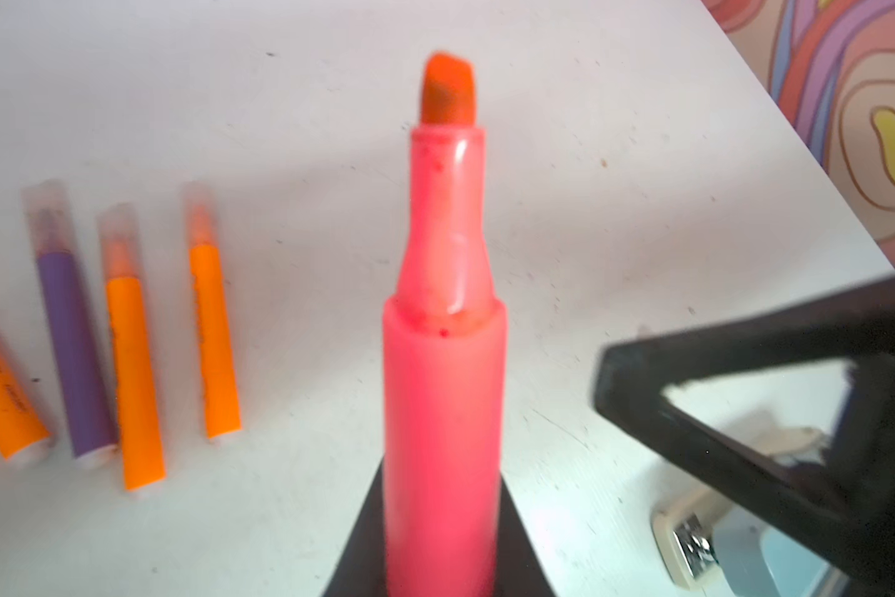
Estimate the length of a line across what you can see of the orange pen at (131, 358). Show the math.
Real size ≈ 13.8 cm
Endpoints: (116, 205), (145, 486)
Size in the image = √((145 − 116)² + (486 − 205)²) = 282 px
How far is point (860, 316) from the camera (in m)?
0.087
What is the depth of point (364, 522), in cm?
7.5
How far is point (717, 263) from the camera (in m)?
0.378
